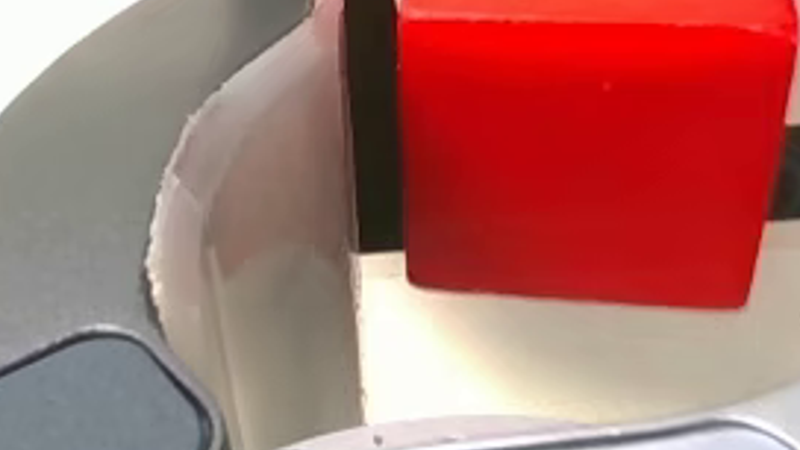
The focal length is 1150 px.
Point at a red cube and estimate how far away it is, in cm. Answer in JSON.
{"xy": [595, 25], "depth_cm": 11.6}
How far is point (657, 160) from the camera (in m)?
0.121
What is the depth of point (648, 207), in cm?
12.5
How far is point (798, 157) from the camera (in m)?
0.168
